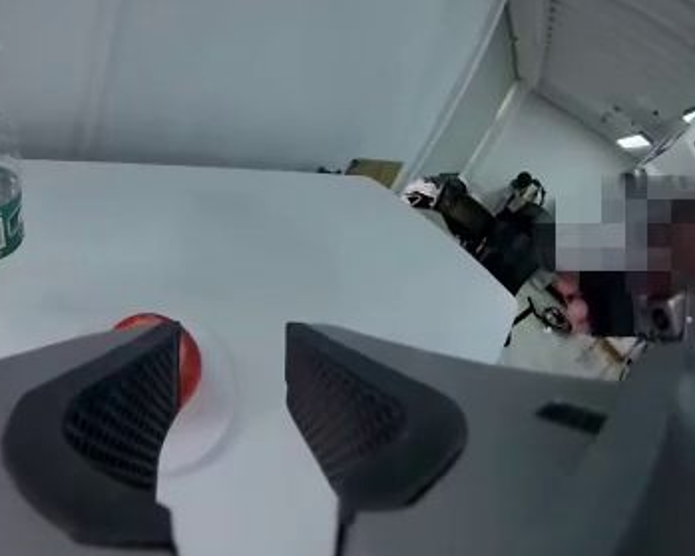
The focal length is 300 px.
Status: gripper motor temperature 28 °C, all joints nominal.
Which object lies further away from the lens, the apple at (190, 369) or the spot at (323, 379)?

The apple at (190, 369)

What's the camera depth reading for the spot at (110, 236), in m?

0.283 m

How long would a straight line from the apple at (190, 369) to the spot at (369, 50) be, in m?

0.991 m

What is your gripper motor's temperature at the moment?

28 °C

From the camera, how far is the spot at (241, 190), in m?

0.513 m

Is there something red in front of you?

Yes, there is a round red object that looks like an apple.

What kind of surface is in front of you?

It is a plain white tabletop.

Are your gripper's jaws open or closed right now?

The jaws are open, with a gap between them.

